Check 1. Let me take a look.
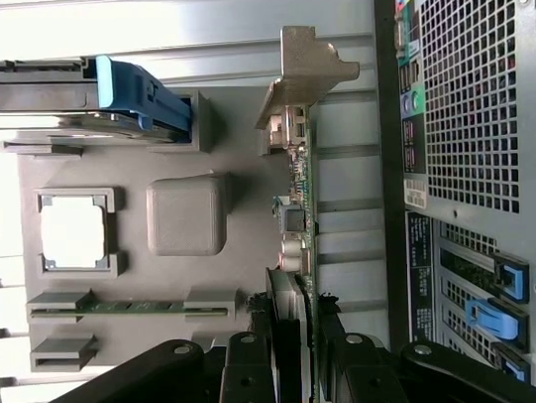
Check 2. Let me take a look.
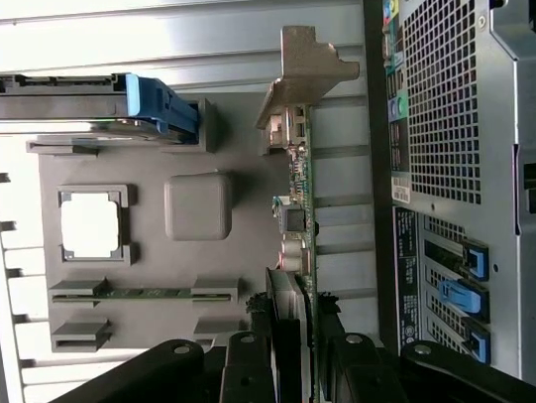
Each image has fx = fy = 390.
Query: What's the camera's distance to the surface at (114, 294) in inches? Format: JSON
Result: {"answer_in": 12}
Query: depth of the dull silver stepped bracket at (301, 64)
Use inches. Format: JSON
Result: {"answer_in": 5}
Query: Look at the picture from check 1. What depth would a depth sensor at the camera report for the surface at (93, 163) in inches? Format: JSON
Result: {"answer_in": 11}
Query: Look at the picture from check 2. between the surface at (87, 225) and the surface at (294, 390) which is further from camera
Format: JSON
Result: {"answer": "surface at (87, 225)"}
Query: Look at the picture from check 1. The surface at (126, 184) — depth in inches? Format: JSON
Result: {"answer_in": 11}
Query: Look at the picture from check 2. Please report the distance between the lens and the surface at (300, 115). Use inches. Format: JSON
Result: {"answer_in": 6}
